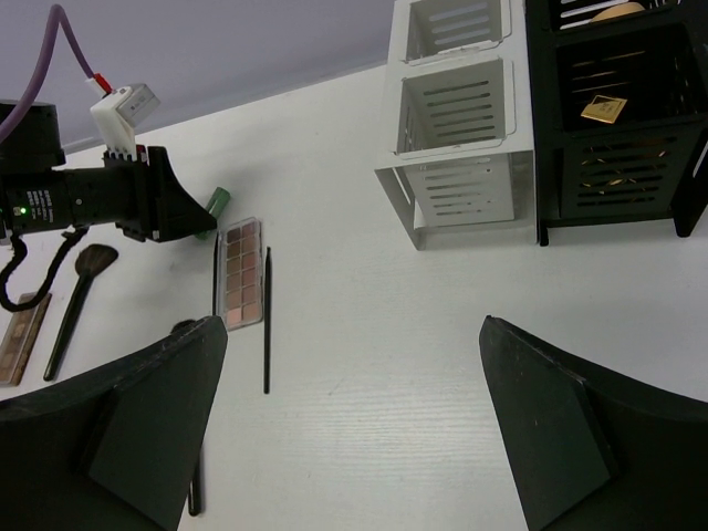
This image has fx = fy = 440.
farther of the point at (207, 163) and the small gold square located at (606, 107) = point at (207, 163)
more distant of the point at (176, 62) / the point at (508, 507) = point at (176, 62)
the point at (97, 436) camera depth (meters) = 0.077
closest to lens, the point at (212, 245) or the point at (450, 351) = point at (450, 351)
